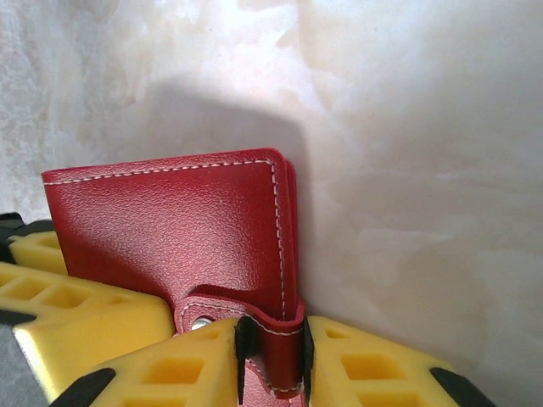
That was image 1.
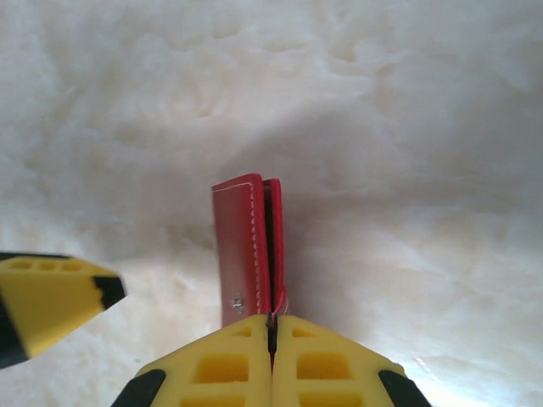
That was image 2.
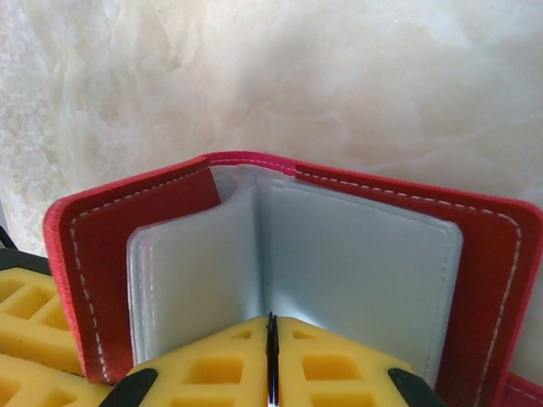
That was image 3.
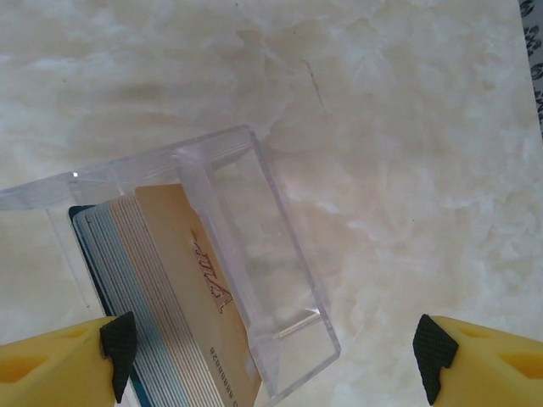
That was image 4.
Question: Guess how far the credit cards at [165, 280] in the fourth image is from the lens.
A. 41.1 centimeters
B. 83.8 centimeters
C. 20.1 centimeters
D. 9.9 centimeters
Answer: D.

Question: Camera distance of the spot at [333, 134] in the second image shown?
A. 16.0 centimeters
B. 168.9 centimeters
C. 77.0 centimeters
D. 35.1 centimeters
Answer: A.

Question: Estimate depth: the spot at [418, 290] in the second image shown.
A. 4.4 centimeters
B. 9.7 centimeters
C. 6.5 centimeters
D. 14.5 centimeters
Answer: D.

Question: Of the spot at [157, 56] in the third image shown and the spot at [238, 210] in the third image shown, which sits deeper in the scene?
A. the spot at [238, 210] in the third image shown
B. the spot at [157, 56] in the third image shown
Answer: B.

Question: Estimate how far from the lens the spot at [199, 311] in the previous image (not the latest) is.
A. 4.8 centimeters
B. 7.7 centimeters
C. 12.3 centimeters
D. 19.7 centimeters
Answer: B.

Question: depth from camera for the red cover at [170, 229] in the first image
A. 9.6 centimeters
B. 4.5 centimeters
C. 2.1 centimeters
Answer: A.

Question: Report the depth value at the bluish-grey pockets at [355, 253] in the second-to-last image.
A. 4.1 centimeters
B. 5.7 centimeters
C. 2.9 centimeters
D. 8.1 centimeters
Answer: D.

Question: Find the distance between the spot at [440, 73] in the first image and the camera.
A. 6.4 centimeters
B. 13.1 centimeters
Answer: A.

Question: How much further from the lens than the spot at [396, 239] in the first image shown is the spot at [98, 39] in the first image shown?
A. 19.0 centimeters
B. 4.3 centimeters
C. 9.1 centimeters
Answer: C.

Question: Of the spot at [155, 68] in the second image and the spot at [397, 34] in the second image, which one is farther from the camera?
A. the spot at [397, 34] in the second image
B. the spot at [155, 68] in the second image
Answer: B.

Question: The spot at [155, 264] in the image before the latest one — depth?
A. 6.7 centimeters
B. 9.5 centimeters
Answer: A.

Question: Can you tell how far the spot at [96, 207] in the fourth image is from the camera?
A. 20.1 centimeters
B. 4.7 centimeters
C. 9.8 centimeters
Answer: C.

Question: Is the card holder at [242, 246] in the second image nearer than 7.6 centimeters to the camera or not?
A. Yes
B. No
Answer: B.

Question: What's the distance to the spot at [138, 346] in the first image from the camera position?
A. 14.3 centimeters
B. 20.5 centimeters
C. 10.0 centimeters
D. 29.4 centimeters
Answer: C.

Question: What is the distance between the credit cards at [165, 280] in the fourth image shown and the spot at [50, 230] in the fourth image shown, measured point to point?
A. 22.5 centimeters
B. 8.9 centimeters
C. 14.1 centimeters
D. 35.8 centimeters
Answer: B.

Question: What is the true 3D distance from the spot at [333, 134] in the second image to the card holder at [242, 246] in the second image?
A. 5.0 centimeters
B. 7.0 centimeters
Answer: B.

